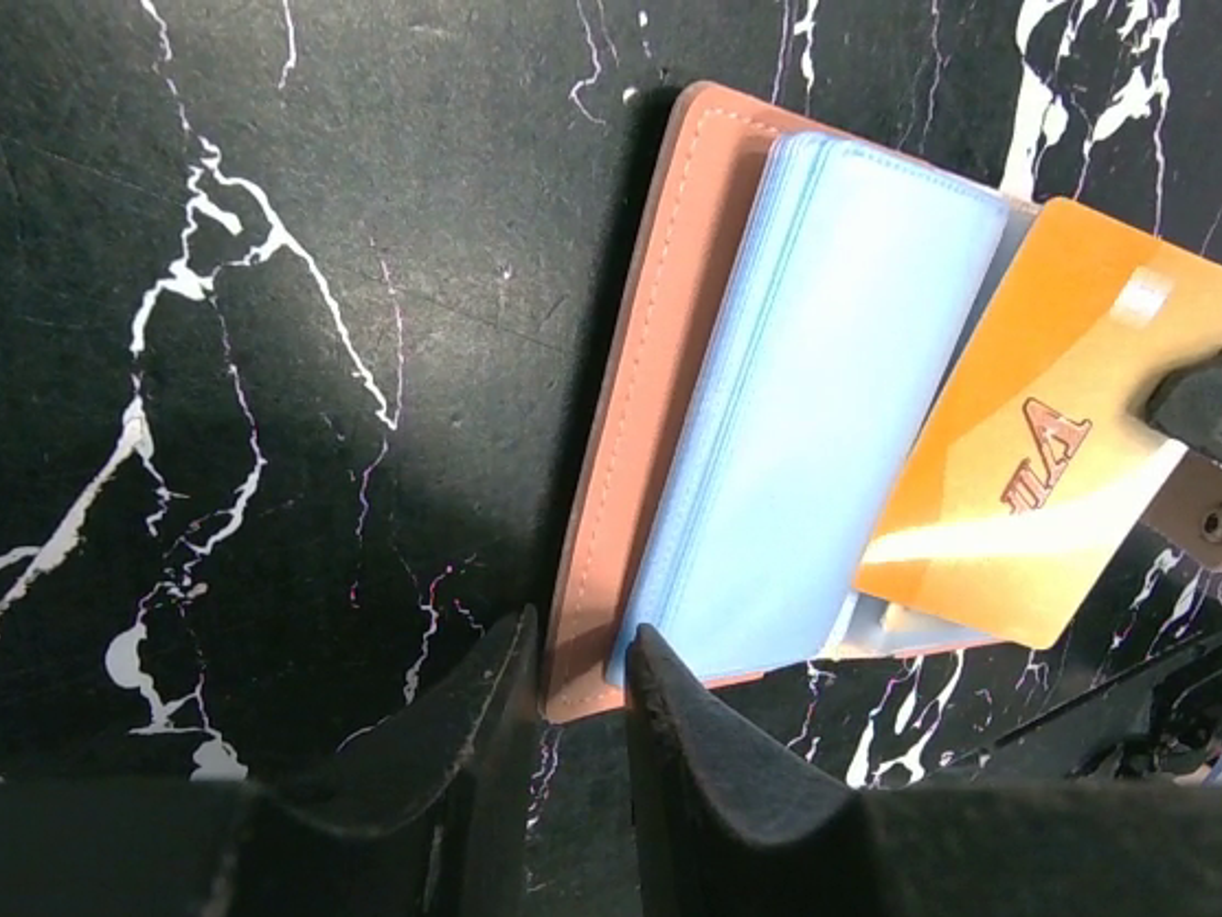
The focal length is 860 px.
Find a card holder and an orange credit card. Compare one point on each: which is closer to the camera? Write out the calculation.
Card holder: pixel (865, 253), depth: about 13.5 cm
Orange credit card: pixel (1032, 470), depth: about 17.7 cm
Comparison: 13.5 < 17.7
Closer: card holder
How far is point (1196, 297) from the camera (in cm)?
16.1
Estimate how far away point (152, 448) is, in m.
0.105
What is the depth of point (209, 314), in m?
0.101
